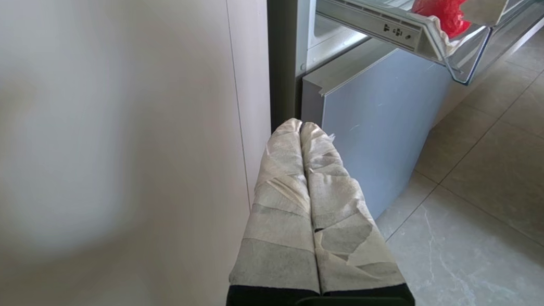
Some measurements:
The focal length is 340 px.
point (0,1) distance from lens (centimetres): 25.6
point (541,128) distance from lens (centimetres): 162.1
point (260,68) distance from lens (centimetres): 51.2
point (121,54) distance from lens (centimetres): 34.5
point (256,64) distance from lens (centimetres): 49.9
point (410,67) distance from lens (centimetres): 70.0
